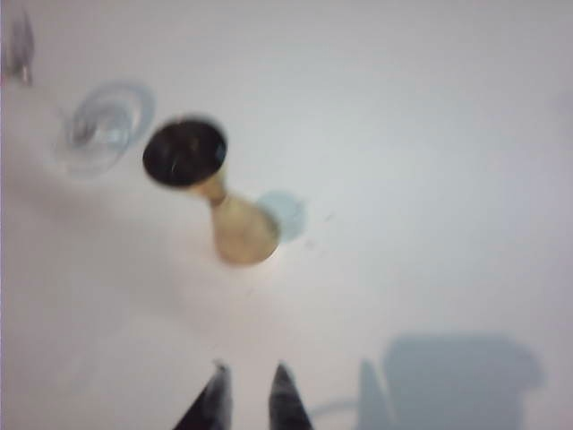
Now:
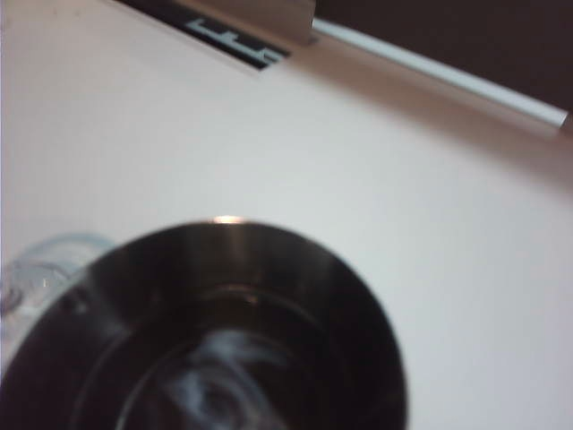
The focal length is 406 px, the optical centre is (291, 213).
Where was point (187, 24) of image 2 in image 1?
out of view
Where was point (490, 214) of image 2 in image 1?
out of view
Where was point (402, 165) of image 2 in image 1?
out of view
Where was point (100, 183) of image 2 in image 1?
[116, 55]
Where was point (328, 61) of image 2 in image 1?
out of view
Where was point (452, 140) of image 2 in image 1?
out of view
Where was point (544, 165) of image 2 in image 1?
out of view
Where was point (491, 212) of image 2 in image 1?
out of view
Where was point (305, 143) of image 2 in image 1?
out of view
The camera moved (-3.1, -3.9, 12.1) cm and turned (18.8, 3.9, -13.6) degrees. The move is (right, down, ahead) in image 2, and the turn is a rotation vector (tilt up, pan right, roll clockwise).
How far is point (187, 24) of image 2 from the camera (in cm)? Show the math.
Same point in image 1: out of view, so can't triangulate
Depth by eye: about 56.3 cm
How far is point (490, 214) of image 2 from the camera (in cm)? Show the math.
Same point in image 1: out of view, so can't triangulate
Depth by eye: about 33.8 cm
